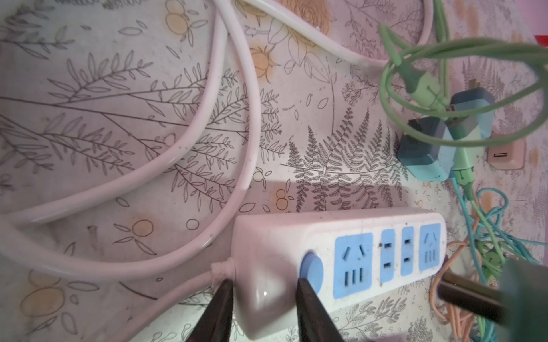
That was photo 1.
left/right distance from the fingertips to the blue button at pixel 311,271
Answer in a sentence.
Seen from the wrist camera, the blue button at pixel 311,271 is offset from the fingertips by 0.020 meters to the right.

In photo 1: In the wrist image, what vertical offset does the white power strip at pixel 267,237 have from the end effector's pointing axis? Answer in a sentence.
In the gripper's own frame, the white power strip at pixel 267,237's up/down displacement from the approach line is 0.030 meters up.

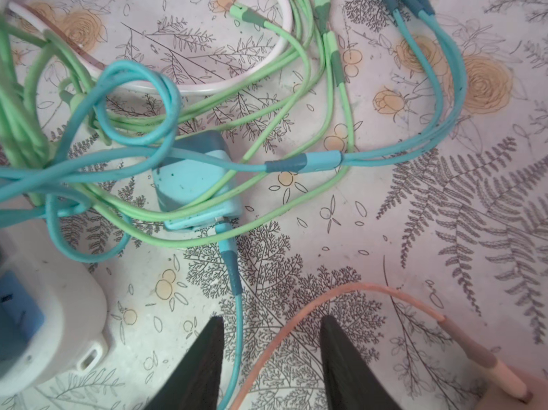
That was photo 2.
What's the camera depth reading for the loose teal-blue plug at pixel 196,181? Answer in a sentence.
The loose teal-blue plug at pixel 196,181 sits 0.122 meters from the camera.

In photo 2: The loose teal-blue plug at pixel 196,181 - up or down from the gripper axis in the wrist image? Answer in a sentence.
To be aimed dead at the loose teal-blue plug at pixel 196,181, I should move in my camera view up.

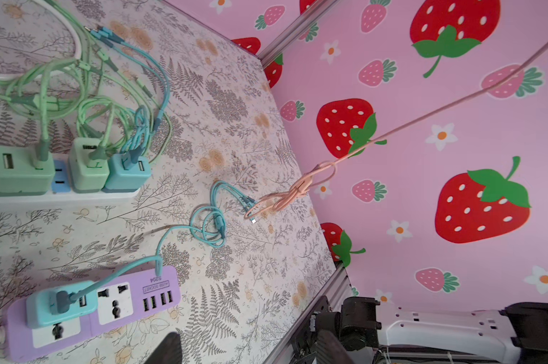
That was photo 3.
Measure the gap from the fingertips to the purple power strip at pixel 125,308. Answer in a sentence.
The Euclidean distance from the gripper fingertips to the purple power strip at pixel 125,308 is 0.214 meters.

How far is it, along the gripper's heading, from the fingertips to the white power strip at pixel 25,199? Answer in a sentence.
The remaining forward travel before the fingers are even with the white power strip at pixel 25,199 is 0.139 meters.

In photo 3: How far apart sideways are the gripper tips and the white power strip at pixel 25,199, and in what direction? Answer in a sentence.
With respect to the gripper tips, the lateral displacement of the white power strip at pixel 25,199 is 0.210 meters to the left.

